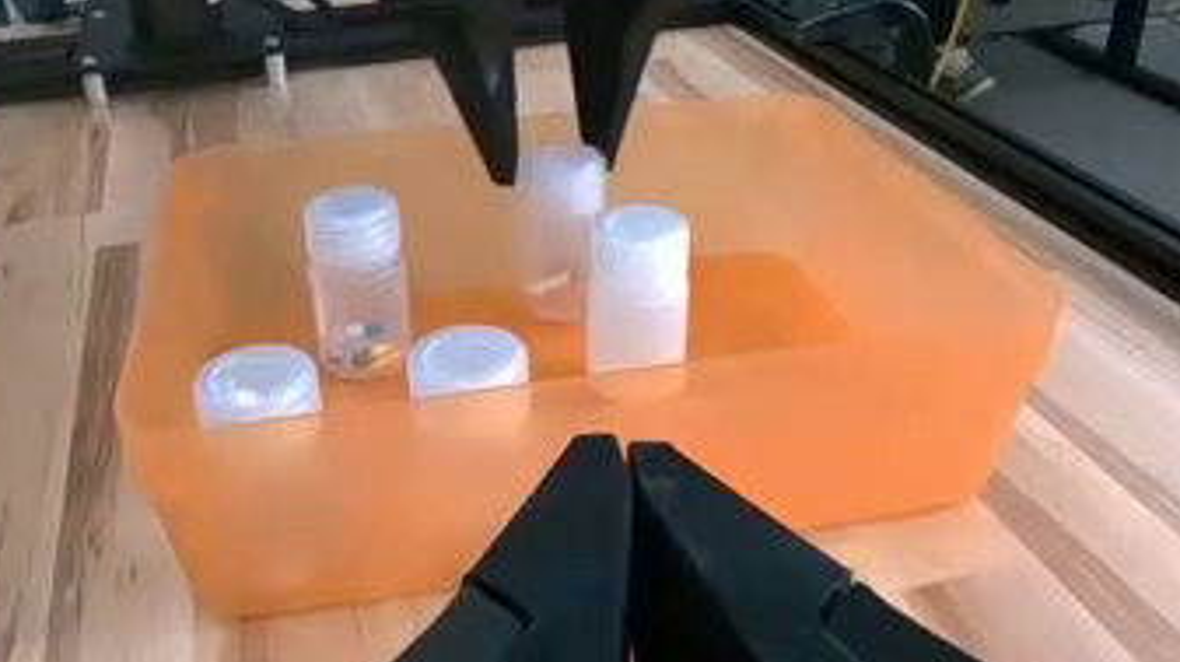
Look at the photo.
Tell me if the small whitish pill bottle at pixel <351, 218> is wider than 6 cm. No
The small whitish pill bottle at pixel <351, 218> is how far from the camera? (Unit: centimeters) 37 cm, roughly.
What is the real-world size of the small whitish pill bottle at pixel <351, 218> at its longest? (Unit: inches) It comes to about 3 in.
